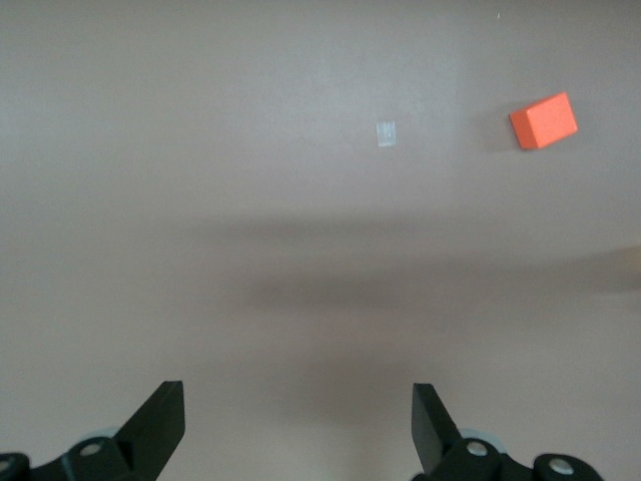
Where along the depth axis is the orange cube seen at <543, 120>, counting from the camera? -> Approx. 0.468 metres
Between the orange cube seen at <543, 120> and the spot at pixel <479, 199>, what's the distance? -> Approx. 0.123 metres
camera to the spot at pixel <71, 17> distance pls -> Approx. 0.499 metres
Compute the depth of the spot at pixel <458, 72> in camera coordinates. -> Approx. 0.501 metres
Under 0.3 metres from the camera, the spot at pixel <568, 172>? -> No
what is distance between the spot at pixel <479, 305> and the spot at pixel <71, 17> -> Approx. 0.679 metres
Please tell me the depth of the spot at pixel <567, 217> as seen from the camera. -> Approx. 0.537 metres
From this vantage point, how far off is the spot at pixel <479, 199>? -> Approx. 0.537 metres
